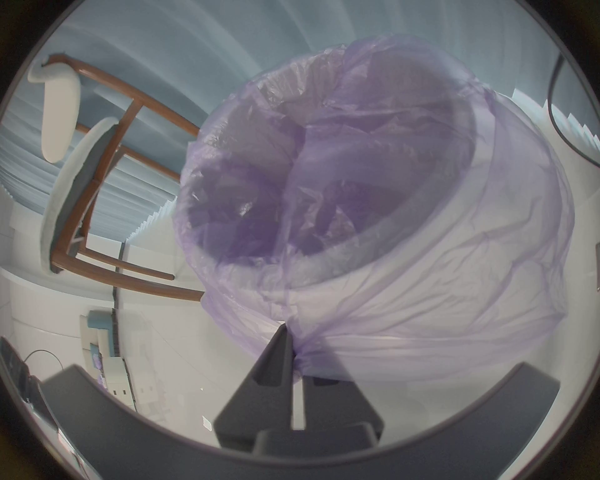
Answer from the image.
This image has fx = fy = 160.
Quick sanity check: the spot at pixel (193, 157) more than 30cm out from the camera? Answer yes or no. no
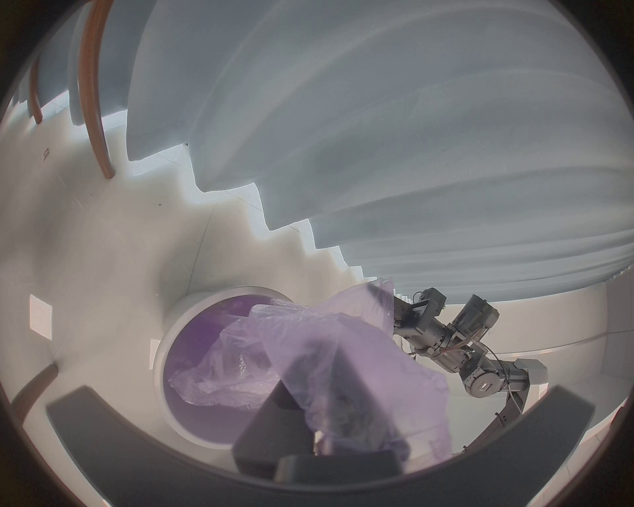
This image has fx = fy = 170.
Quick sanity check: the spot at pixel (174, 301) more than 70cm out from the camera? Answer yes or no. no
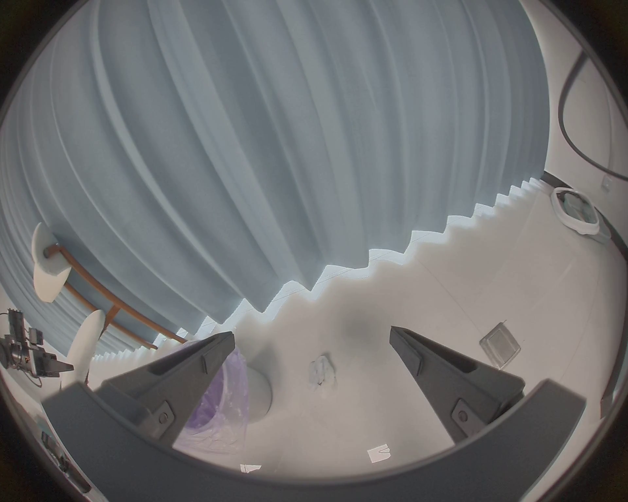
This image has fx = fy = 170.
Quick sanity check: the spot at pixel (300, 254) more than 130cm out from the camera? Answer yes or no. no
